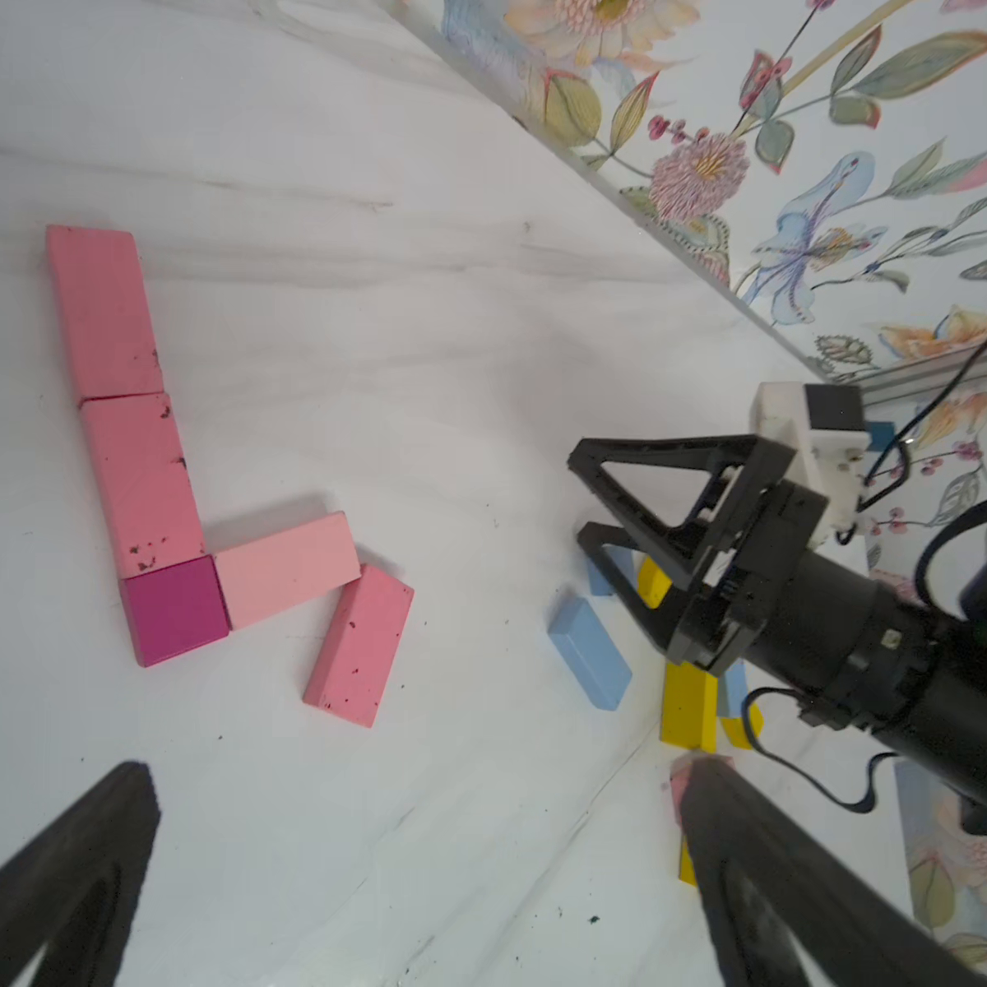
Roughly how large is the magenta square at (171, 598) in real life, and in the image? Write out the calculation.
True span: about 2.9 cm
Opposite edges: (163, 569), (186, 651)
Apparent span = sqrt((186 - 163)^2 + (651 - 569)^2) = 85 px
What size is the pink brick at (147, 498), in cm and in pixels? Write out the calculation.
True span: about 5.9 cm
Opposite edges: (124, 398), (163, 567)
Apparent span = sqrt((163 - 124)^2 + (567 - 398)^2) = 173 px
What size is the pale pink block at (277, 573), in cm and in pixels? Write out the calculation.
True span: about 5.8 cm
Opposite edges: (223, 592), (354, 547)
Apparent span = sqrt((354 - 223)^2 + (592 - 547)^2) = 139 px
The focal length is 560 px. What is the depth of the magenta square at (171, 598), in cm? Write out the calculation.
Distance from the camera = focal length * true span / apparent span = 560 * 2.9 / 85 = 19.1 cm
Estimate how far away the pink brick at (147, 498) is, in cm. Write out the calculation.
Distance from the camera = focal length * true span / apparent span = 560 * 5.9 / 173 = 19.1 cm
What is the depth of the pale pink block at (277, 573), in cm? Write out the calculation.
Distance from the camera = focal length * true span / apparent span = 560 * 5.8 / 139 = 23.4 cm
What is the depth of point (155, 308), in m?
0.226
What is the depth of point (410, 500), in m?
0.286
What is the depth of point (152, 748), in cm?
20.0
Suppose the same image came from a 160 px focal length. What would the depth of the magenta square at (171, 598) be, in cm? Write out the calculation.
Distance from the camera = focal length * true span / apparent span = 160 * 2.9 / 85 = 5.5 cm
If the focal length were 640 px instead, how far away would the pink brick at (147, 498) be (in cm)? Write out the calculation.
Distance from the camera = focal length * true span / apparent span = 640 * 5.9 / 173 = 21.8 cm
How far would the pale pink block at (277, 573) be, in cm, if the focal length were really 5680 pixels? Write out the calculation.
Distance from the camera = focal length * true span / apparent span = 5680 * 5.8 / 139 = 237.0 cm
